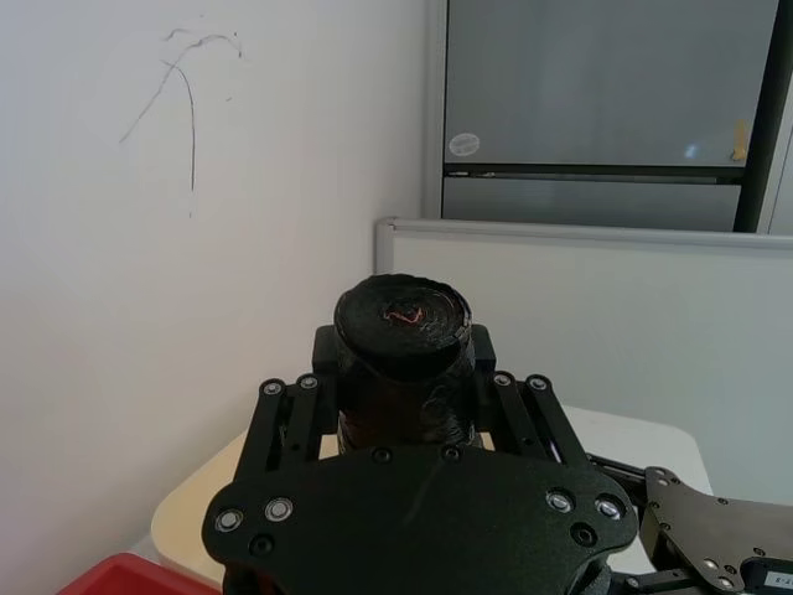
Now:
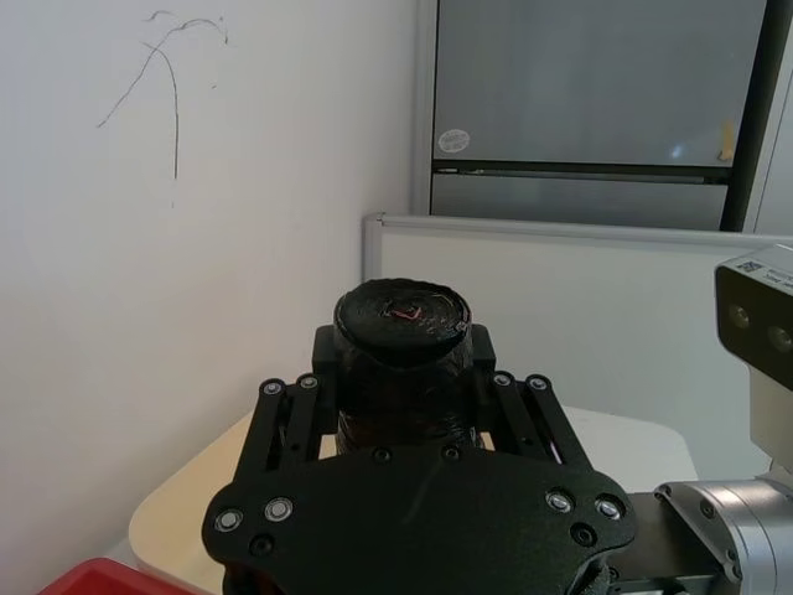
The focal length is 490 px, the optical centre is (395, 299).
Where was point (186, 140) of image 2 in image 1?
[202, 152]
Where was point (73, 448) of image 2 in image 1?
[98, 448]
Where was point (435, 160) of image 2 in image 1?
[446, 164]
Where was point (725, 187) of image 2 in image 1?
[738, 187]
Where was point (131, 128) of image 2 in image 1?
[151, 142]
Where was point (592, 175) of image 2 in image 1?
[604, 177]
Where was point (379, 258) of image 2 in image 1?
[391, 262]
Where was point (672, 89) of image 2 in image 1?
[683, 90]
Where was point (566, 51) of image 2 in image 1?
[577, 54]
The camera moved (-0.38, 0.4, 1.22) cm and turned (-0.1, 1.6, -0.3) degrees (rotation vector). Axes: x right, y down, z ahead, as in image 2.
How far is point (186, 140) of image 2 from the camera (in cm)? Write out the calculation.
In image 1: (202, 152)
Lens distortion: small
Without the rotation = (202, 152) rotated by (0.1, -1.6, 0.3) degrees = (187, 148)
Parallax in y = 148 − 140 = 8 px, too small to triangulate
Estimated depth ≈ 45.1 cm
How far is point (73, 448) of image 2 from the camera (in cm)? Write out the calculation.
In image 1: (98, 448)
Lens distortion: small
Without the rotation = (98, 448) rotated by (0.1, -1.6, 0.3) degrees = (78, 448)
Parallax in x = 78 − 73 = 5 px, too small to triangulate
Estimated depth ≈ 37.2 cm
